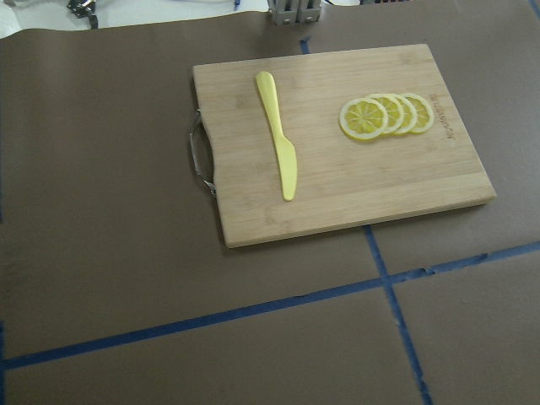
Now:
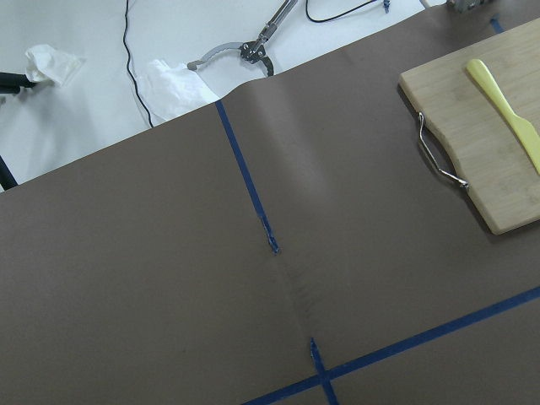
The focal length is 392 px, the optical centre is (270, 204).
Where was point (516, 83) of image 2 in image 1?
[296, 105]
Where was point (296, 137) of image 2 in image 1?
[68, 103]
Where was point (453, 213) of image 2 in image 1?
[197, 217]
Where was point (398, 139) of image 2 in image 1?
[172, 132]
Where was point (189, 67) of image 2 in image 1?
[6, 2]
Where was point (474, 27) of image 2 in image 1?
[284, 42]
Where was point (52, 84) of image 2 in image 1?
out of view
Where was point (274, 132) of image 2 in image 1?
[46, 92]
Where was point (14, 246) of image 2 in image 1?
out of view
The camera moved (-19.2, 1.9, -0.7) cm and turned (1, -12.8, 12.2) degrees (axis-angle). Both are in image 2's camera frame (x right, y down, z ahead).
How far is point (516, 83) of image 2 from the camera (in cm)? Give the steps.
In image 1: (296, 105)
Lens distortion: small
Without the rotation = (296, 105) rotated by (-1, 12.8, -12.2) degrees = (364, 96)
Shift in x = 364 - 516 = -152 px
Pixels from centre = 364 - 270 = 94 px
Depth = (focal length · move right - pixels from centre · move ahead) / shift = (392 · (-19.2) - 94 · (-0.7)) / (-152) = (-7526.4 - (-65.8)) / (-152) = -7460.6 / (-152) = 49.1 cm
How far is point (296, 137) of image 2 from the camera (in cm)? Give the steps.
In image 1: (68, 103)
Lens distortion: small
Without the rotation = (68, 103) rotated by (-1, 12.8, -12.2) degrees = (155, 151)
Shift in x = 155 - 296 = -141 px
Pixels from centre = 155 - 270 = -115 px
Depth = (focal length · move right - pixels from centre · move ahead) / shift = (392 · (-19.2) - (-115) · (-0.7)) / (-141) = (-7526.4 - 80.5) / (-141) = -7606.9 / (-141) = 53.9 cm
